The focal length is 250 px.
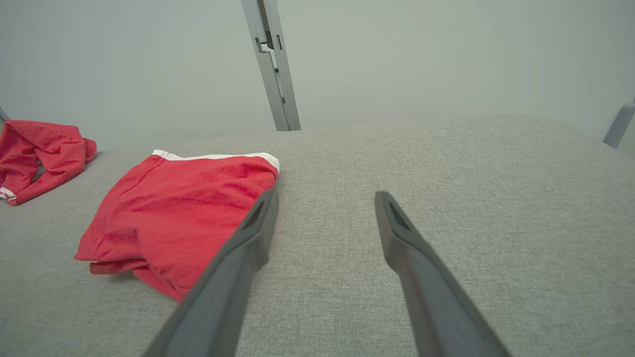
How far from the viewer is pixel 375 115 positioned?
71.5 centimetres

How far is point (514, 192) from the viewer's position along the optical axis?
0.238 metres

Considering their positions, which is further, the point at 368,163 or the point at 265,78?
the point at 265,78

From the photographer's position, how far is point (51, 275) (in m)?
0.234

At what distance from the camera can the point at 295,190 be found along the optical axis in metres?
0.281

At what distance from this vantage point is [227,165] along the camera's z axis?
25.8 cm

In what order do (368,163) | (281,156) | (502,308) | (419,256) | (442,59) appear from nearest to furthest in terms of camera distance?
(419,256) → (502,308) → (368,163) → (281,156) → (442,59)

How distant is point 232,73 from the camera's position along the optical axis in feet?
2.222

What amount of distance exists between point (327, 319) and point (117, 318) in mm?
170

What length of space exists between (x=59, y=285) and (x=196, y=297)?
28.1 centimetres

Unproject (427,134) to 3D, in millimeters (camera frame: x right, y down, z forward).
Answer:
(164, -66, 363)

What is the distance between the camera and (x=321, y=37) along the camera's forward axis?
2.002 ft

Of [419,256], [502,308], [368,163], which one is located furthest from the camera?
[368,163]

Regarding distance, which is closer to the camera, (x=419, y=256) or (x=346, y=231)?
(x=419, y=256)

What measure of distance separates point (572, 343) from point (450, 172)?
0.174 metres

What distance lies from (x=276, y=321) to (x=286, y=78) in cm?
63.4

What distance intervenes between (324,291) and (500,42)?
0.726 metres

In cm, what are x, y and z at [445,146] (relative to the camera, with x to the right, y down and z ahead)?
(17.0, -4.2, 32.3)

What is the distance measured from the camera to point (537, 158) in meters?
0.280

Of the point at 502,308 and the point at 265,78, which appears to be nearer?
the point at 502,308

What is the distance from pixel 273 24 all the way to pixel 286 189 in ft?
1.695

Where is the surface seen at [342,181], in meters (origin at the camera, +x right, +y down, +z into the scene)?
(0.029, 0.004, 0.282)

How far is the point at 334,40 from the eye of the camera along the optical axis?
2.010 feet
